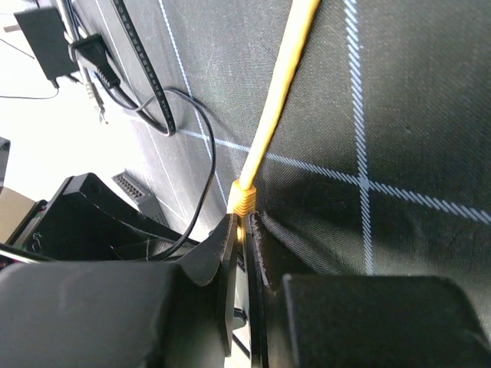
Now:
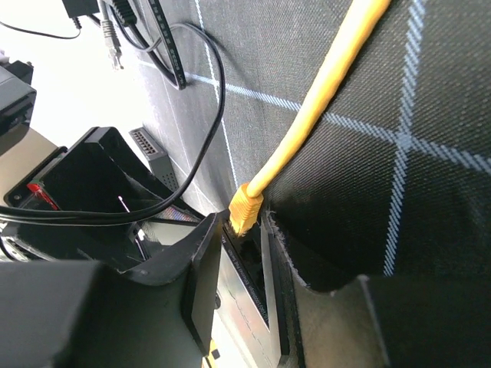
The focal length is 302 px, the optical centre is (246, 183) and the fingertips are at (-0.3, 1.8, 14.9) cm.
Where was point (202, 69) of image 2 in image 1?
[191, 126]
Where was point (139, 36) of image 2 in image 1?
[125, 96]
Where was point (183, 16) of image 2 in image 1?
[170, 84]
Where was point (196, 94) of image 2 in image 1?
[186, 145]
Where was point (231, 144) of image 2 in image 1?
[223, 186]
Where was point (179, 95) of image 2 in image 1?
[167, 145]
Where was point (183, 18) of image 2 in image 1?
[170, 85]
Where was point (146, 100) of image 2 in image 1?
[132, 150]
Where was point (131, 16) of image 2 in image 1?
[115, 79]
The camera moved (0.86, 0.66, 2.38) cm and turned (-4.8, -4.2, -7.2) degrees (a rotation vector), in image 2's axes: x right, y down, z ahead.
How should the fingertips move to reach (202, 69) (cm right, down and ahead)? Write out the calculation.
Same point in image 1: (191, 126)
Lens distortion: small
Without the rotation = (191, 126) rotated by (4.8, 4.2, 7.2) degrees = (222, 95)
Parallax in y = 95 - 69 = 26 px
Pixels from centre = 95 - 183 = -88 px
Depth = (focal length × move down - pixels from centre × move ahead) / parallax = (302 × 0.66 - (-88) × 2.38) / 26 = (199.32 - (-209.44)) / 26 = 408.76 / 26 = 15.7 cm
Right of the camera = (x - centre x) × depth / focal length = (202 - 246) × 15.7 / 302 = -2.3 cm
Down from the camera = (y - centre y) × depth / focal length = (69 - 183) × 15.7 / 302 = -5.9 cm
From the fingertips = (right, down, depth) - fingertips = (-2.3, -5.9, 15.7) - (-0.3, 1.8, 14.9) = (-2.0, -7.7, 0.8) cm
Between the fingers? no
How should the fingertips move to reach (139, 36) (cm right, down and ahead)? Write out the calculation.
Same point in image 1: (125, 96)
Lens distortion: small
Without the rotation = (125, 96) rotated by (4.8, 4.2, 7.2) degrees = (160, 57)
Parallax in x = 160 - 139 = 21 px
Pixels from centre = 160 - 246 = -86 px
Depth = (focal length × move right - pixels from centre × move ahead) / parallax = (302 × 0.86 - (-86) × 2.38) / 21 = (259.72 - (-204.68)) / 21 = 464.4 / 21 = 22.1 cm
Right of the camera ≈ -8.0 cm
Down from the camera ≈ -10.9 cm
From the fingertips = (right, down, depth) - fingertips = (-8.0, -10.9, 22.1) - (-0.3, 1.8, 14.9) = (-7.7, -12.7, 7.2) cm
Between the fingers? no
